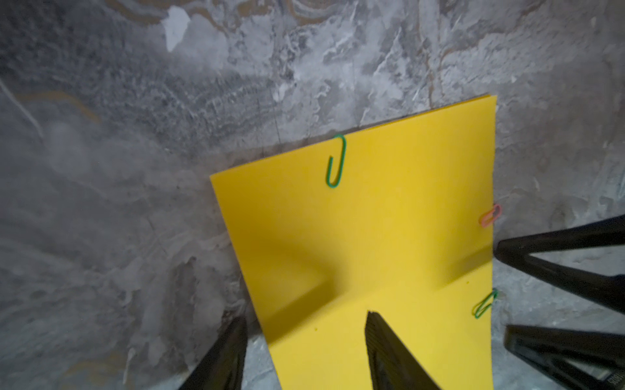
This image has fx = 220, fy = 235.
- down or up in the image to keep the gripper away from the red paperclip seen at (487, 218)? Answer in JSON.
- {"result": "down"}
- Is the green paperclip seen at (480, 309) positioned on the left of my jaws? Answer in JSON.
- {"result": false}
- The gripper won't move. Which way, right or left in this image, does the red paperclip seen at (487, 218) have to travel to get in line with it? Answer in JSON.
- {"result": "left"}
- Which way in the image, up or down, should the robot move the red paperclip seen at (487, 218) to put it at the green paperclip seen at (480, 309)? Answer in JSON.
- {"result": "down"}
